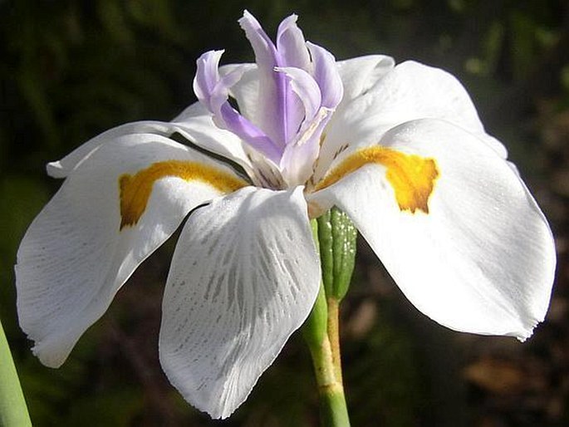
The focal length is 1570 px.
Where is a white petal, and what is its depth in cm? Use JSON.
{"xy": [457, 233], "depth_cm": 28.0}
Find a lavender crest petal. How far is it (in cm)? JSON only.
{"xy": [272, 85], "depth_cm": 30.4}
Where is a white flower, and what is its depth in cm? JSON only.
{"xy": [269, 208], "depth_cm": 27.5}
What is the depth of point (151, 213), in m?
0.284
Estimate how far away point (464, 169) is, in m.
0.288
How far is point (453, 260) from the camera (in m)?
0.275
